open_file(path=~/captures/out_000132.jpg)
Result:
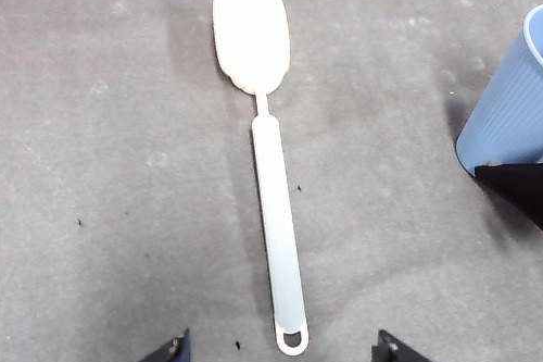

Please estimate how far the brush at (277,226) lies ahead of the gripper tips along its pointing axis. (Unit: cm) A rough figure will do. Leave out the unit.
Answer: 18
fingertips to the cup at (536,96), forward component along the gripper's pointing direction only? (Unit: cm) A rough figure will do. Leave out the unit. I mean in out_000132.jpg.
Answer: 19
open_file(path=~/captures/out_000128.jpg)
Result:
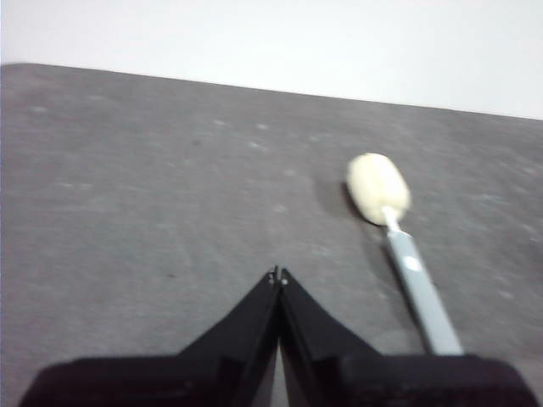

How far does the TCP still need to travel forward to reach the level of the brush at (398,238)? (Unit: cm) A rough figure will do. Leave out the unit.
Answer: 19
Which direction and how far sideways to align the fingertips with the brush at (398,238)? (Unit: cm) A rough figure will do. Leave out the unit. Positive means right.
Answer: +11
